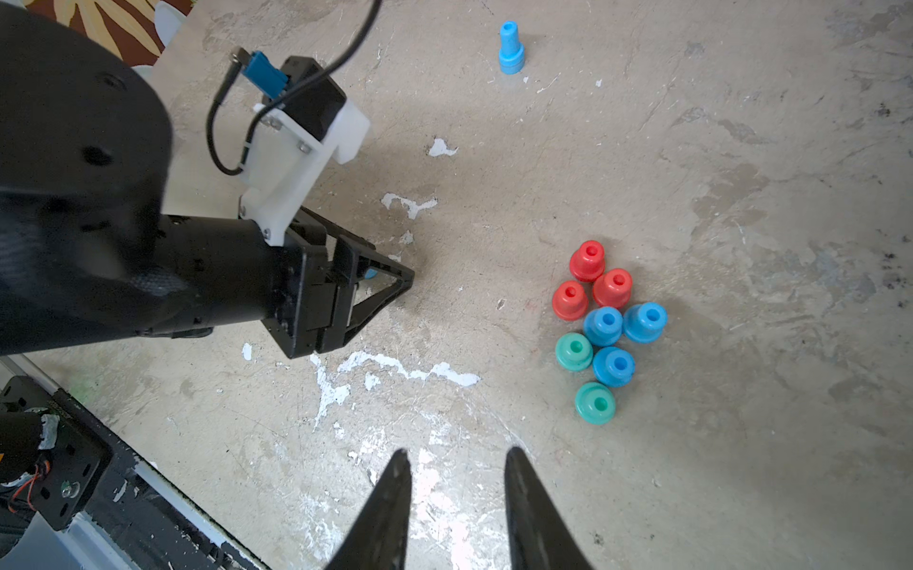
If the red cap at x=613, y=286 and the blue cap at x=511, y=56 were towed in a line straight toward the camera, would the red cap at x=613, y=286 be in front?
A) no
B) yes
B)
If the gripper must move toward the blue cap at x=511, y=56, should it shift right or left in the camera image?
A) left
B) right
B)
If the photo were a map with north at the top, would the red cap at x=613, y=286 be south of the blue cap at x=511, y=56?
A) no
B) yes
B)
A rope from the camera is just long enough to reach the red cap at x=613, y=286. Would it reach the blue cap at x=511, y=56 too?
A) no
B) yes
A)
